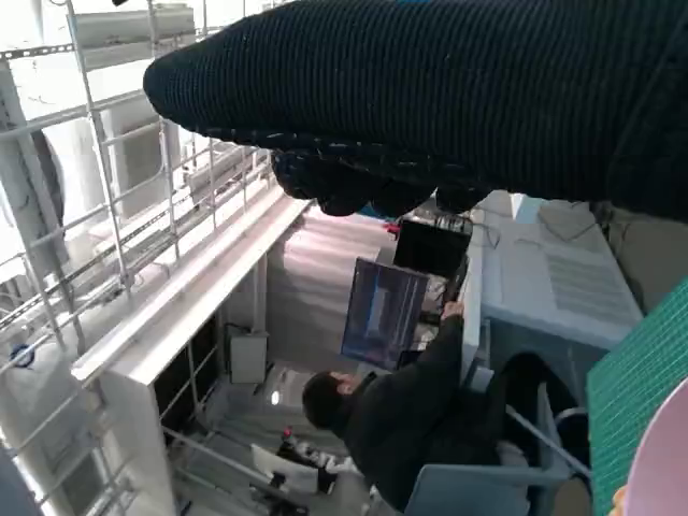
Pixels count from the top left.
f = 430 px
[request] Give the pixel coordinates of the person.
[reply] <415, 414>
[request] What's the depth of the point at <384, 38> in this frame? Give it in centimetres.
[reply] approx. 6.3 centimetres
